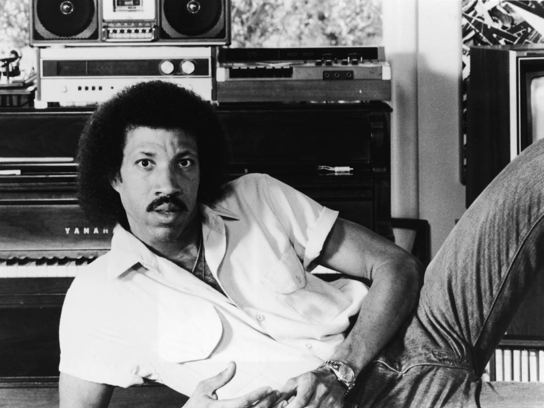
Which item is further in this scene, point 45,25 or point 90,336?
point 45,25

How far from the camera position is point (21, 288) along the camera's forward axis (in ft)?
6.24

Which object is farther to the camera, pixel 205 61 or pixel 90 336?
pixel 205 61

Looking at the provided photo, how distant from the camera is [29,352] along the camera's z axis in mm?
2289

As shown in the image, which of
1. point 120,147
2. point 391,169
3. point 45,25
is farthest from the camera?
point 391,169

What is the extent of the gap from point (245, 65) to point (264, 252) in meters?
0.76

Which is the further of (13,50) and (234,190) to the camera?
(13,50)

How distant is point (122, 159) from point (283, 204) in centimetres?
35

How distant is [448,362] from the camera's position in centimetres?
140

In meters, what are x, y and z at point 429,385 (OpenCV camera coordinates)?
(0.30, 0.34, 1.37)

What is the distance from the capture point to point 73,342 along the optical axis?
1.35 metres

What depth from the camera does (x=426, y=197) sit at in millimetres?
2685

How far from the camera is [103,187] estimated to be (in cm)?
159

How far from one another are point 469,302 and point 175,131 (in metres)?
0.67

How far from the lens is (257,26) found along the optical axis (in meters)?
2.64

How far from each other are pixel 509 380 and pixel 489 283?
3.34 ft

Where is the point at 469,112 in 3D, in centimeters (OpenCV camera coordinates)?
(67, -31, 245)

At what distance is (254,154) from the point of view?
6.83 feet

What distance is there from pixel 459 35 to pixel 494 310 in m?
1.45

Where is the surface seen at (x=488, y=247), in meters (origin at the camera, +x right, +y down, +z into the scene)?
(0.41, 0.08, 1.38)

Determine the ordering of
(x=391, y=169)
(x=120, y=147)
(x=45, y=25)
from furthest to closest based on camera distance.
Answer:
(x=391, y=169) > (x=45, y=25) > (x=120, y=147)

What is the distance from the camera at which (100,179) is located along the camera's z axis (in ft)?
5.21

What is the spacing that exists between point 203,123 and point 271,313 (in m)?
0.44
